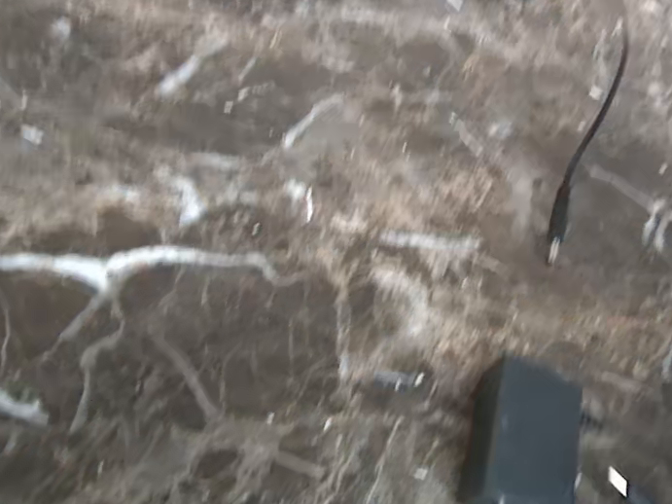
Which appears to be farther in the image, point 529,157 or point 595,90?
point 595,90

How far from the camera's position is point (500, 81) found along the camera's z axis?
342 millimetres

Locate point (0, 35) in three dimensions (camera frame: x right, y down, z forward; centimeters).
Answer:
(-12.6, -7.9, 26.8)

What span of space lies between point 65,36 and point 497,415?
8.61 inches

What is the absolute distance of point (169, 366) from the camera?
0.23 m

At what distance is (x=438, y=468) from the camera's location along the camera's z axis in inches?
9.50

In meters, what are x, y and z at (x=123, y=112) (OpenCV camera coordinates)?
(-0.081, -0.052, 0.268)

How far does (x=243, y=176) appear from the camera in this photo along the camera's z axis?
0.27 m

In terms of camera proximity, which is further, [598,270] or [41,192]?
[598,270]

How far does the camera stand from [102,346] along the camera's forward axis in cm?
22.9

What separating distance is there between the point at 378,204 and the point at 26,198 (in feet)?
0.43

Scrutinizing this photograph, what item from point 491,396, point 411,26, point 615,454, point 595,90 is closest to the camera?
point 491,396

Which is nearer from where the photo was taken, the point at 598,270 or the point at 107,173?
the point at 107,173

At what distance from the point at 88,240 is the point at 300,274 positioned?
0.07m

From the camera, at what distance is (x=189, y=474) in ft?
0.72

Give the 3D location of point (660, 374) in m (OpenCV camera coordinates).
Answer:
(0.151, 0.052, 0.287)

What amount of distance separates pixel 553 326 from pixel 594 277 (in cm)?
3.9

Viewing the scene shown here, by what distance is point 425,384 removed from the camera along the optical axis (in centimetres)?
25.4

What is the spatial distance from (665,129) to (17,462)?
0.35 metres

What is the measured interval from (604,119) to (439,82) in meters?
0.10

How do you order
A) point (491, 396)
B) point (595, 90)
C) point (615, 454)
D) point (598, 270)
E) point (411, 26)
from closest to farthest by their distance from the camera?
point (491, 396) → point (615, 454) → point (598, 270) → point (411, 26) → point (595, 90)

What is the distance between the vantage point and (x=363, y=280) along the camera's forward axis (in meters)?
0.27

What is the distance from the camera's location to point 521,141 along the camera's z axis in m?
0.33
